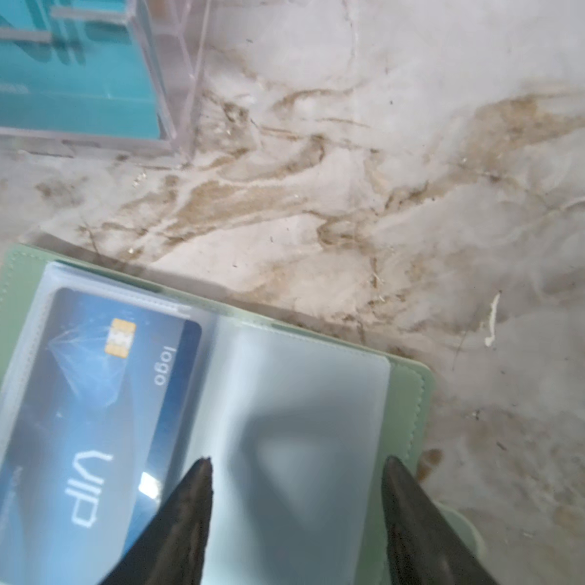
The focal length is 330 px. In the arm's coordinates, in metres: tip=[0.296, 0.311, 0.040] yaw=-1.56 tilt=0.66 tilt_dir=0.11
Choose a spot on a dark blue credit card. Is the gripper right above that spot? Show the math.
Dark blue credit card: at (90, 405)
Where the gripper would land: (297, 461)
Gap right in the image ~ -0.067 m
Gap up in the image ~ 0.018 m
Image right, in the arm's axes = (cos(yaw), sin(yaw)) = (cos(-1.56), sin(-1.56)) = (0.011, -1.000)
Image up, in the arm's axes = (-sin(yaw), cos(yaw)) = (1.000, 0.011)
Move = gap right * image right + gap up * image up = -0.067 * (0.011, -1.000) + 0.018 * (1.000, 0.011) = (0.017, 0.067) m
Goal = tip + move = (0.296, 0.311) + (0.017, 0.067) = (0.313, 0.378) m
Distance to move = sqrt(0.017**2 + 0.067**2) = 0.069 m
Lined up (within 0.02 m)? 0.069 >= 0.02, so no
